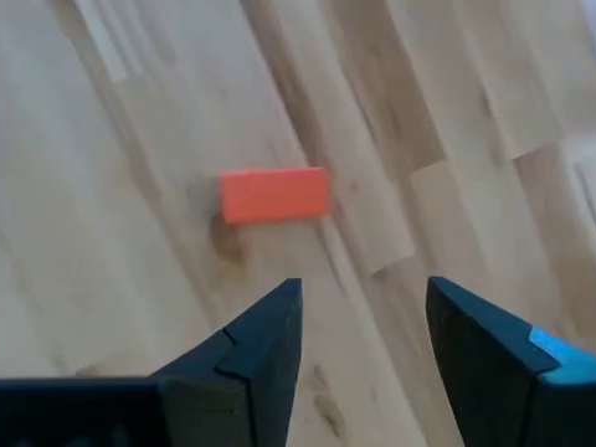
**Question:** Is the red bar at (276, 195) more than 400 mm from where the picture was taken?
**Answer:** nope

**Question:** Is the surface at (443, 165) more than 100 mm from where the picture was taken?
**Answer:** yep

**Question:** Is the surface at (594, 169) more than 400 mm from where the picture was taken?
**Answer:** nope

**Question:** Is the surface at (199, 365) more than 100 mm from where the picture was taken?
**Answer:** nope

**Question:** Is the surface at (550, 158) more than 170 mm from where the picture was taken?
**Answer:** yep

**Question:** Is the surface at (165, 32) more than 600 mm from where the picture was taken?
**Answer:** nope

